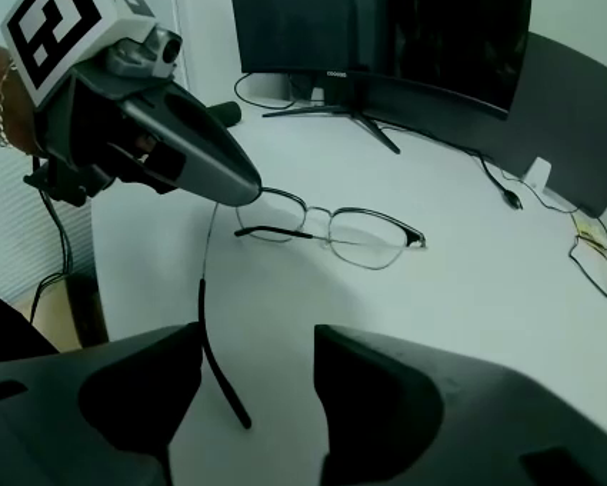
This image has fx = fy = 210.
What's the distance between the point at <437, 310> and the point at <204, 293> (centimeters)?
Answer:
approx. 18.1 centimeters
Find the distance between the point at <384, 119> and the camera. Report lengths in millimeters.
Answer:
approx. 480 millimeters
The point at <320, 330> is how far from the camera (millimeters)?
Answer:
approx. 102 millimeters
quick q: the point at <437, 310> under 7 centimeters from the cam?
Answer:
no
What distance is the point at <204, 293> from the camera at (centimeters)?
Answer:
approx. 15.7 centimeters
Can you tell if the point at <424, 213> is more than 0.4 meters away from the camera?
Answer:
no
